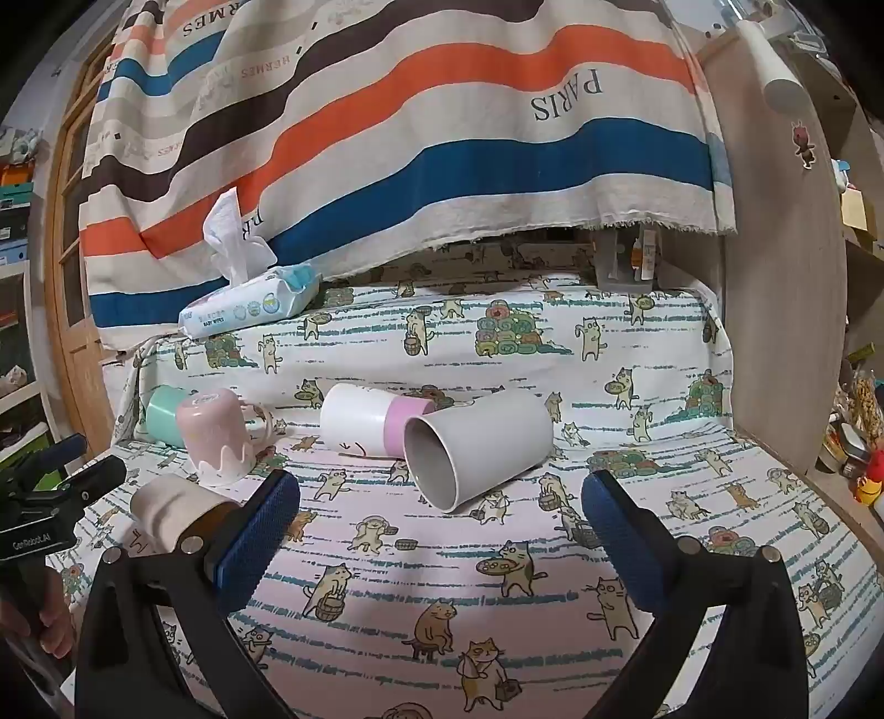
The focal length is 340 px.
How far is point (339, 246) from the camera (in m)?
0.436
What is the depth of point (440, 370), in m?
0.386
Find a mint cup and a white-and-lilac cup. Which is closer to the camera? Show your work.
Mint cup: pixel (161, 412), depth ≈ 38.1 cm
White-and-lilac cup: pixel (371, 421), depth ≈ 32.5 cm
Compare the depths: 32.5 < 38.1
Closer to the camera: white-and-lilac cup
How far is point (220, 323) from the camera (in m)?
0.395
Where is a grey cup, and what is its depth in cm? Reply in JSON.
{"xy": [475, 448], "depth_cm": 24.1}
